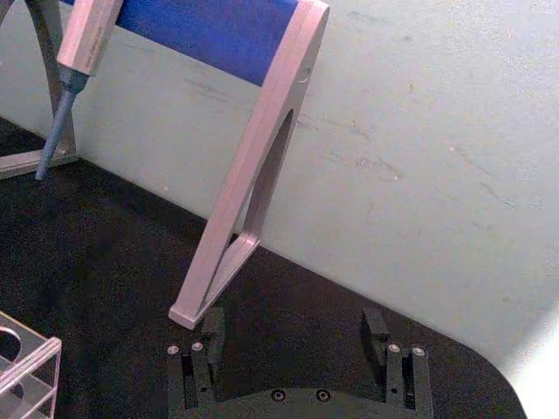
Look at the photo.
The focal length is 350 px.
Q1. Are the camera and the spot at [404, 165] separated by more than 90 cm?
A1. Nope

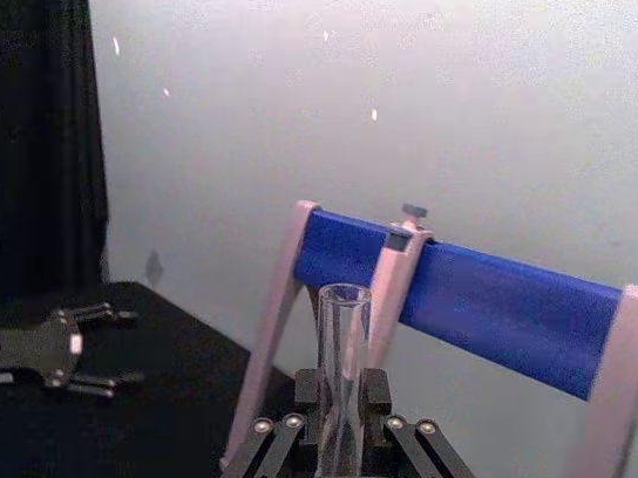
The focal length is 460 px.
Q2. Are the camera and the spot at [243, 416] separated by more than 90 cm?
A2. Nope

